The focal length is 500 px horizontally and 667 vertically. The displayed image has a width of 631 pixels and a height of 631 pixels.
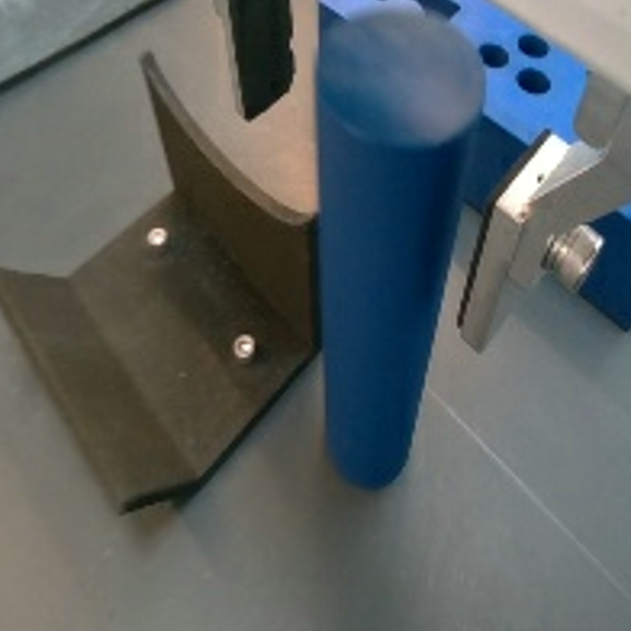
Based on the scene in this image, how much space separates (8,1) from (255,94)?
0.294 metres

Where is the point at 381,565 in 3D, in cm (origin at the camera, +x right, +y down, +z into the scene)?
(2.8, 7.8, 21.2)

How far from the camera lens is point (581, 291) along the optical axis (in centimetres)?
26.4

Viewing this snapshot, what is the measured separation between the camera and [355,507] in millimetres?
223

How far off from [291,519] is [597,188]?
16.5cm

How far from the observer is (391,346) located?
0.497ft

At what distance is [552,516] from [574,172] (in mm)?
153

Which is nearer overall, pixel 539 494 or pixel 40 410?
pixel 539 494

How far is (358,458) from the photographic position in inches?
8.14

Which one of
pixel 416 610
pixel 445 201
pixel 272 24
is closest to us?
pixel 445 201

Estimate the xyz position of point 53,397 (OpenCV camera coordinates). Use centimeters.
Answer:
(-10.8, 2.5, 21.1)

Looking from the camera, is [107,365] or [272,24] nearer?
[272,24]

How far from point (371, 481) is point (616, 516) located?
10.8 centimetres

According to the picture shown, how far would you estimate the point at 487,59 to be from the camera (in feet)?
0.956

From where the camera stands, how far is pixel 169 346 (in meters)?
0.254

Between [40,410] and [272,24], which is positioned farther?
[40,410]

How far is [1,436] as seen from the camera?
24.4 cm

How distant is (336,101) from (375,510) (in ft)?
0.497

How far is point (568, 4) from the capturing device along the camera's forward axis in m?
0.066

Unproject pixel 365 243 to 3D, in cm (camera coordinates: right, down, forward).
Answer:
(1.3, -1.4, 12.5)

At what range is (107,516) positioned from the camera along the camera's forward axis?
8.88 inches

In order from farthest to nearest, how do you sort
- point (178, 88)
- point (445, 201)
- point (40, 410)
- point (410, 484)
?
point (178, 88), point (40, 410), point (410, 484), point (445, 201)

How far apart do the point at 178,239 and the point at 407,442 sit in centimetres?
15.5
